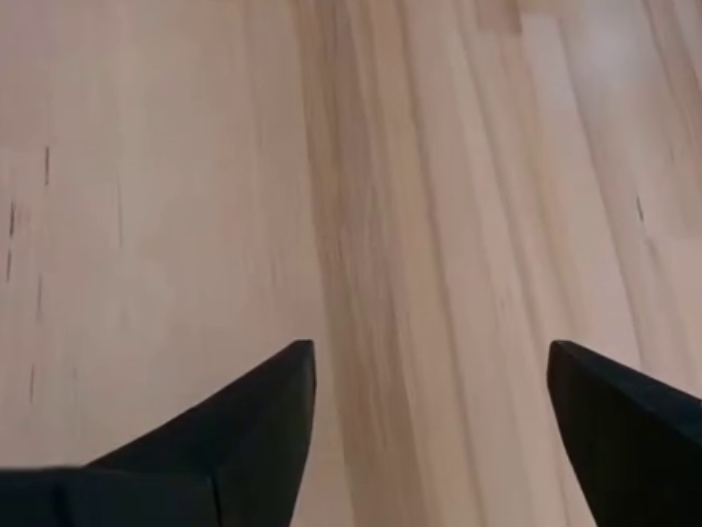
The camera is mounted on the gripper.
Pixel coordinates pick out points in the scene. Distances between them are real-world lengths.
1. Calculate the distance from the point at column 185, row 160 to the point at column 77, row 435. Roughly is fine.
Approx. 4 inches
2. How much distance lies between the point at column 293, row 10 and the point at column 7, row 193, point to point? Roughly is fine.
Approx. 5 inches
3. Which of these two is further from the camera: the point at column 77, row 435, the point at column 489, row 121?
The point at column 489, row 121
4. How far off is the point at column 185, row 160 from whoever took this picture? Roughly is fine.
Approx. 8 inches
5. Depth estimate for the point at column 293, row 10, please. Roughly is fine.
Approx. 9 inches
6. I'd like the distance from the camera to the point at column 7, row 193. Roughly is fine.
Approx. 7 inches
